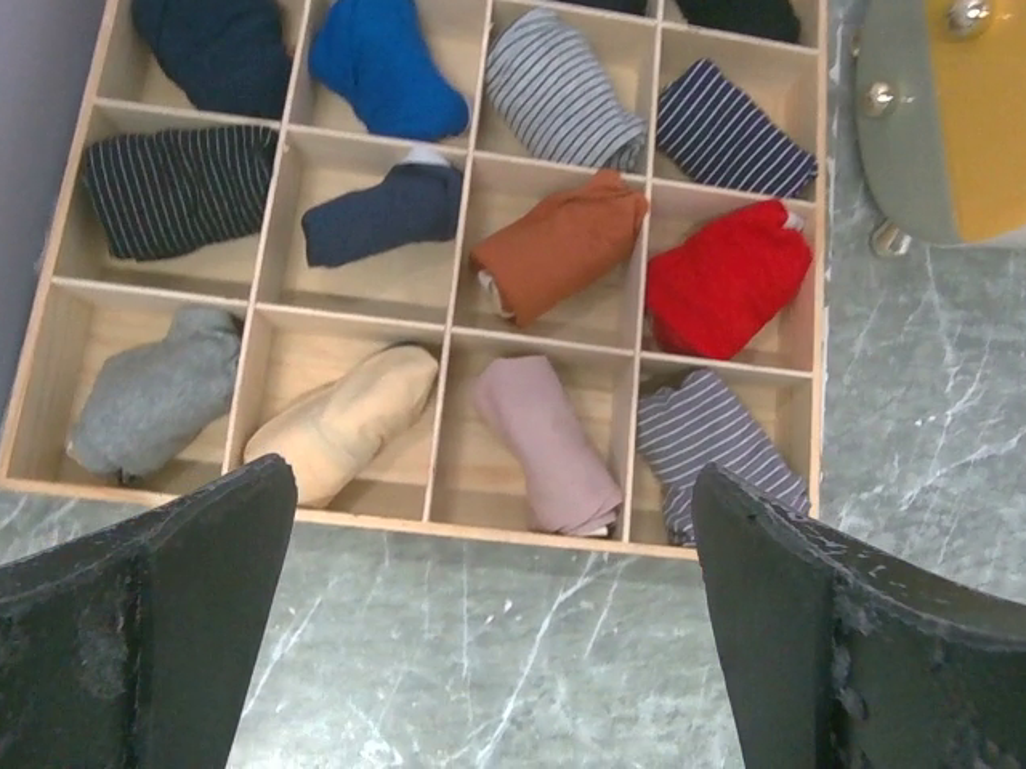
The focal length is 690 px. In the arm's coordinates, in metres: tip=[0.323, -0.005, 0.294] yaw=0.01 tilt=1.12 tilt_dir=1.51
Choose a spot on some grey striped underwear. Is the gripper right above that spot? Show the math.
Grey striped underwear: at (547, 84)
Where the gripper would land: (451, 519)
Error right in the image ≈ 0.049 m
Error up in the image ≈ 0.259 m
Image right, in the arm's axes = (cos(yaw), sin(yaw)) = (cos(0.01), sin(0.01)) = (1.000, 0.010)
Image up, in the arm's axes = (-sin(yaw), cos(yaw)) = (-0.010, 1.000)
Move = error right × image right + error up × image up = 0.049 × (1.000, 0.010) + 0.259 × (-0.010, 1.000) = (0.046, 0.259) m
Target = tip + move = (0.323, -0.005) + (0.046, 0.259) = (0.369, 0.254) m
Length of the move = √(0.046² + 0.259²) = 0.263 m
Lined up (within 0.02 m)? 0.263 ≥ 0.02, so no
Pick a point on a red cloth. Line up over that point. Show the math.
Red cloth: at (727, 279)
Where the gripper would land: (451, 519)
Error right in the image ≈ 0.159 m
Error up in the image ≈ 0.141 m
Image right, in the arm's axes = (cos(yaw), sin(yaw)) = (cos(0.01), sin(0.01)) = (1.000, 0.010)
Image up, in the arm's axes = (-sin(yaw), cos(yaw)) = (-0.010, 1.000)
Move = error right × image right + error up × image up = 0.159 × (1.000, 0.010) + 0.141 × (-0.010, 1.000) = (0.158, 0.143) m
Target = tip + move = (0.323, -0.005) + (0.158, 0.143) = (0.481, 0.138) m
Length of the move = √(0.158² + 0.143²) = 0.213 m
Already lined up (within 0.02 m)? 0.213 ≥ 0.02, so no
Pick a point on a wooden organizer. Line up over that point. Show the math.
Wooden organizer: at (329, 151)
Where the gripper would land: (451, 519)
Error right in the image ≈ -0.081 m
Error up in the image ≈ 0.216 m
Image right, in the arm's axes = (cos(yaw), sin(yaw)) = (cos(0.01), sin(0.01)) = (1.000, 0.010)
Image up, in the arm's axes = (-sin(yaw), cos(yaw)) = (-0.010, 1.000)
Move = error right × image right + error up × image up = -0.081 × (1.000, 0.010) + 0.216 × (-0.010, 1.000) = (-0.083, 0.215) m
Target = tip + move = (0.323, -0.005) + (-0.083, 0.215) = (0.240, 0.210) m
Length of the move = √((-0.083)² + 0.215²) = 0.230 m
Already lined up (within 0.02 m)? 0.230 ≥ 0.02, so no
